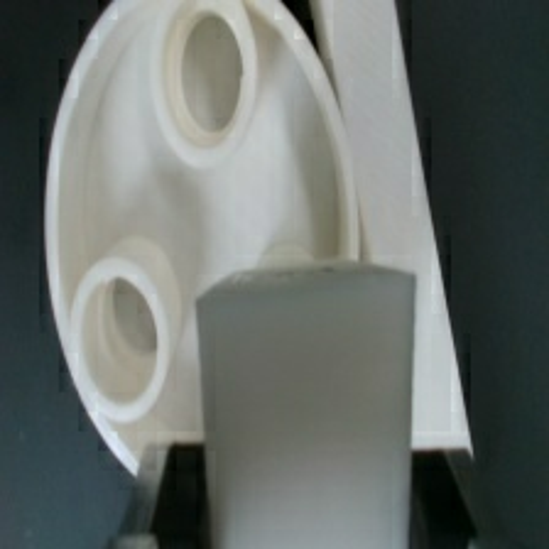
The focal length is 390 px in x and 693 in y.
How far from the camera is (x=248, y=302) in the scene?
70mm

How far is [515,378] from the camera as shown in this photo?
0.164 m

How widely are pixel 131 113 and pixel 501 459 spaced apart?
0.567 feet

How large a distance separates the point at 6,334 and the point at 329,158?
140 mm

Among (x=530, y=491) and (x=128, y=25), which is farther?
(x=530, y=491)

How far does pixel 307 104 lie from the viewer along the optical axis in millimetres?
137

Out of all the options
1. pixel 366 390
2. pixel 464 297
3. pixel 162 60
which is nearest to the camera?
pixel 366 390

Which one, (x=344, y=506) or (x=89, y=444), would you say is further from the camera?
(x=89, y=444)

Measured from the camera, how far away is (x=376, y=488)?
0.241ft

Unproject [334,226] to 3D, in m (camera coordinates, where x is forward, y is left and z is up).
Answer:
(0.144, -0.021, 0.009)

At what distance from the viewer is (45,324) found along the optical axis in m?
0.162

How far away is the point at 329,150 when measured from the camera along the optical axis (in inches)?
5.38

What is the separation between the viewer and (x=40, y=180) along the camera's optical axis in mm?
154

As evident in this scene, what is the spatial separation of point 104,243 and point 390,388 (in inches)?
4.64

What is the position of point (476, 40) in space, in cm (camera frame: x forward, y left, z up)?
(14.8, -7.5, 4.9)

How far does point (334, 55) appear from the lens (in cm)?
12.0

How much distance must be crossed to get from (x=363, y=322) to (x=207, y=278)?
0.092m

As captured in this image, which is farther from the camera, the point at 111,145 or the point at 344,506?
the point at 111,145

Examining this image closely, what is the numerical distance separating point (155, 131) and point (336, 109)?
2.68 inches

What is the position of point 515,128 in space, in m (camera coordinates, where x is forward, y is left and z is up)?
(0.151, -0.093, 0.031)

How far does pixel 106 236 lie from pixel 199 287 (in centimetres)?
3.7

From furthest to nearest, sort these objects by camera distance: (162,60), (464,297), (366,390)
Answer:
(464,297) > (162,60) > (366,390)

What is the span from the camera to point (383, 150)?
0.123 meters
